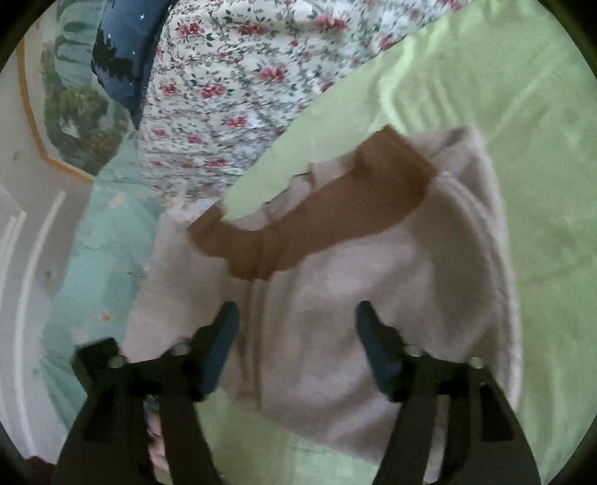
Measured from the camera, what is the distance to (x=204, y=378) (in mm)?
67

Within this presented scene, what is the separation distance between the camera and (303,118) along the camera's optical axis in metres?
0.398

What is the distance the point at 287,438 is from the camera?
7.90 inches

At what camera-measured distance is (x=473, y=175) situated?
0.418ft

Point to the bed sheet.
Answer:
(522, 111)

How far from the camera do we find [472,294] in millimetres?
103

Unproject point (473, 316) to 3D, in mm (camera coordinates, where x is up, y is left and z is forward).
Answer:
(-40, -102, 98)

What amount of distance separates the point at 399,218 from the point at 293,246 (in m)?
0.134

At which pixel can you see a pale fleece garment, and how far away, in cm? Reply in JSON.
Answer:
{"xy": [373, 291], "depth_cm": 17.4}

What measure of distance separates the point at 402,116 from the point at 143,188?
0.854m

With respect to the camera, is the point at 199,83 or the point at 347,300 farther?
the point at 199,83

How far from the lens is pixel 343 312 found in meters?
0.192

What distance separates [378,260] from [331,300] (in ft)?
0.187

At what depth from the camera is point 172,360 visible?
6.9cm

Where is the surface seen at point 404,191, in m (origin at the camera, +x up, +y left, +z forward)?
(0.049, -0.094, 0.179)

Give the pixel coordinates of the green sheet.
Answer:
(540, 186)

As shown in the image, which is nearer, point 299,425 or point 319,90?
point 299,425

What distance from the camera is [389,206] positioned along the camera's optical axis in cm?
19.2

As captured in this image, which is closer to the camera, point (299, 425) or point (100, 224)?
point (299, 425)

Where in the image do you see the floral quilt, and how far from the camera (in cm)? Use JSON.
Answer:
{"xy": [243, 75], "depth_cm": 33.5}

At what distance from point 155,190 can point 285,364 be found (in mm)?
808
